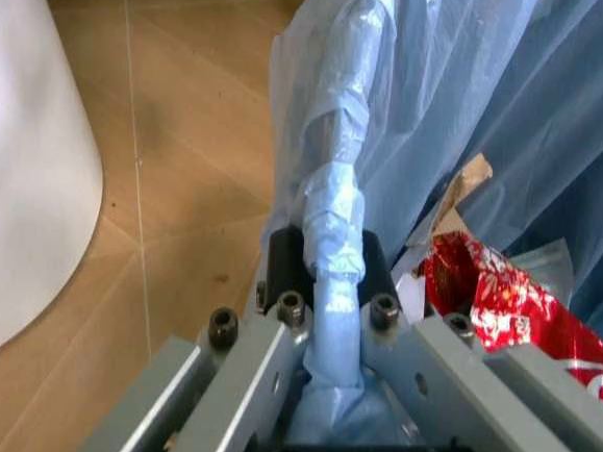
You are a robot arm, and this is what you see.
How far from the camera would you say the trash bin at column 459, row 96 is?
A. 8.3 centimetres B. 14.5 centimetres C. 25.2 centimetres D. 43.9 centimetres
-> B
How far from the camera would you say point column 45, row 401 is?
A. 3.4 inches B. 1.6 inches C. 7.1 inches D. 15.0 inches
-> D
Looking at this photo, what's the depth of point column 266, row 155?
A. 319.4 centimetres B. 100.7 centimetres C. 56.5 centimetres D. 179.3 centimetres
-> C
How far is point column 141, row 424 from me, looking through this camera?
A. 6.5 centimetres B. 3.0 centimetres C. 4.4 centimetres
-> A
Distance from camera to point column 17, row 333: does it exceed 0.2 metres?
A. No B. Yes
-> B
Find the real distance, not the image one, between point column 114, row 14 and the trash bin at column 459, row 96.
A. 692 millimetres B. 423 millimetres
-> A
